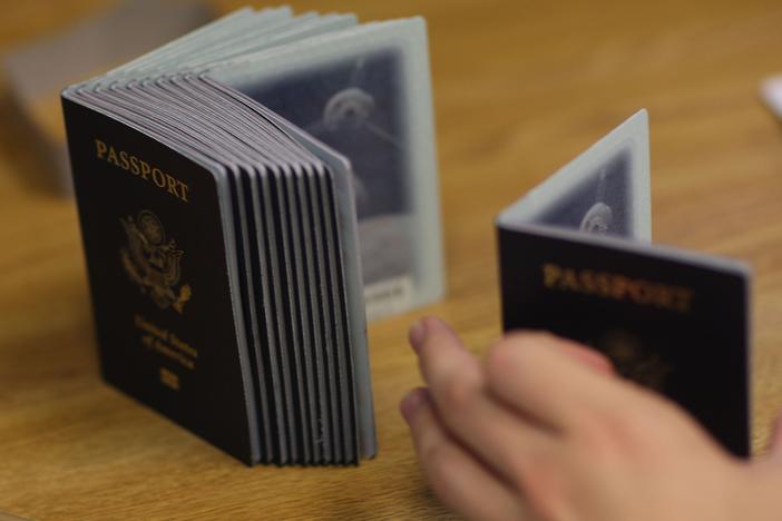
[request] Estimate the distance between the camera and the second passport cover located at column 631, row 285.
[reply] approx. 70.0 centimeters
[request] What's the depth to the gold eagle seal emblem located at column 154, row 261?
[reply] approx. 82.5 centimeters
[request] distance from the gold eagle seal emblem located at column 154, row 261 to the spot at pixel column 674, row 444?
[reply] approx. 25.5 centimeters
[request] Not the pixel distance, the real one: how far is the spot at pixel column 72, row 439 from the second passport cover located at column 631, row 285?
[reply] approx. 27.5 centimeters
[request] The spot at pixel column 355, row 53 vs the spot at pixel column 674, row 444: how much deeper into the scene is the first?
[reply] approx. 20.2 centimeters
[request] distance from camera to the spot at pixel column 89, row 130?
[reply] approx. 82.6 centimeters
